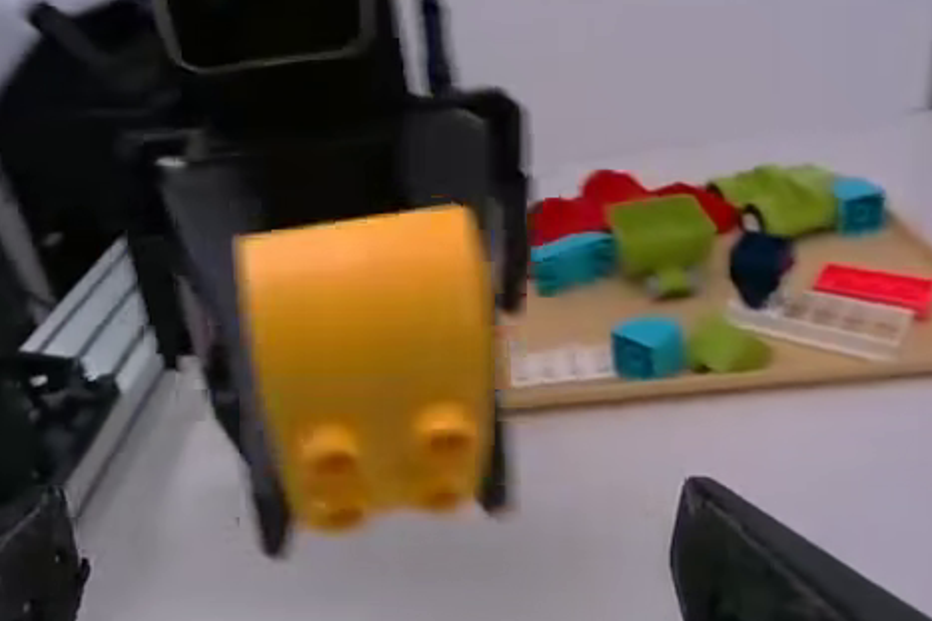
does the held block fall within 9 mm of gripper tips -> no
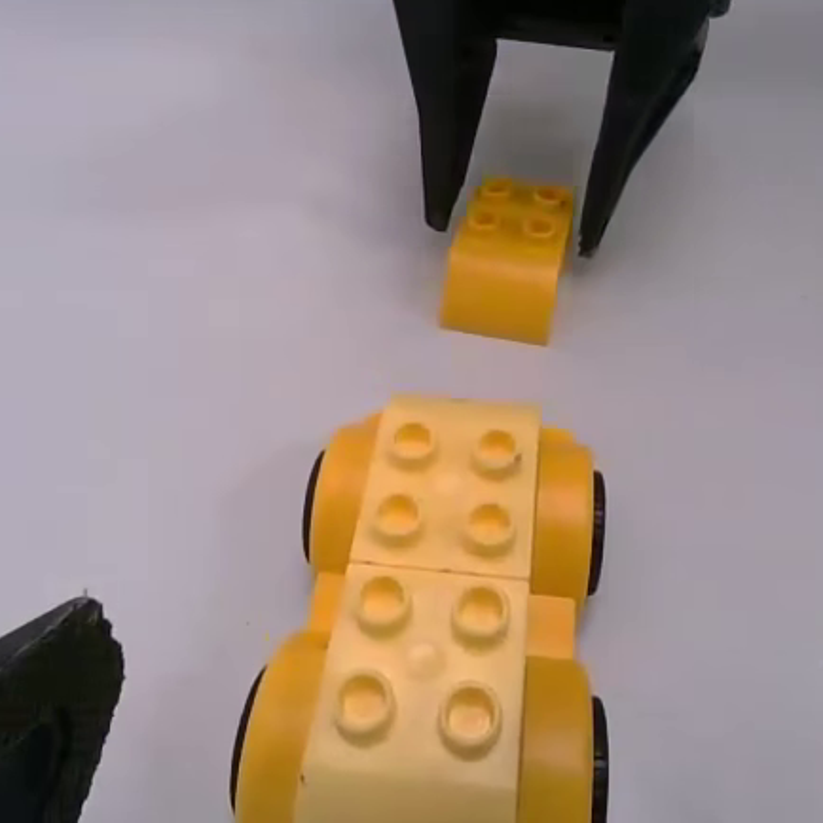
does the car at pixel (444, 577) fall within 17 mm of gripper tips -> no
